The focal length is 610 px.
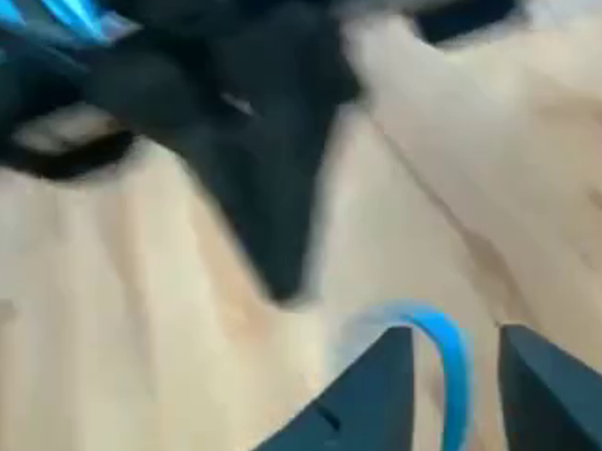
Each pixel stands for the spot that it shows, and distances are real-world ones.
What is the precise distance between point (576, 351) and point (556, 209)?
87 millimetres

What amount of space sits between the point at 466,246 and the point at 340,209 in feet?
0.298

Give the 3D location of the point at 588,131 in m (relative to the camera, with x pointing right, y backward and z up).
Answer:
(0.169, -0.337, 0.056)

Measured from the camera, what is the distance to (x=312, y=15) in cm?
16.4

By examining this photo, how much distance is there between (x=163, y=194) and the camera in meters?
0.468

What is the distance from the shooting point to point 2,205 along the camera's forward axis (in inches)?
21.58

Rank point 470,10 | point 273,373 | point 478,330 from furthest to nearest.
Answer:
point 273,373 > point 478,330 > point 470,10

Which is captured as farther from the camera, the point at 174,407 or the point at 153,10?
the point at 174,407

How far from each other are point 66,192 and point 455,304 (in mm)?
351

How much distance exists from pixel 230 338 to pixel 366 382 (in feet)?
0.902

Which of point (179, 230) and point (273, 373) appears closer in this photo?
point (273, 373)

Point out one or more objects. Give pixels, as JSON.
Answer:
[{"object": "blue ring", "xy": [457, 379]}]

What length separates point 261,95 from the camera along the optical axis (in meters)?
0.174

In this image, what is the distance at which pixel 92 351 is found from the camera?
38.7 centimetres

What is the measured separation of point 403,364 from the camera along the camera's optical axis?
8.6 centimetres

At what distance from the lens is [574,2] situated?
425mm

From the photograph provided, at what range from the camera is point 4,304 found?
45.4cm

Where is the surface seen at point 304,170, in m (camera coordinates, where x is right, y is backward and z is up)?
(0.002, -0.174, 0.015)
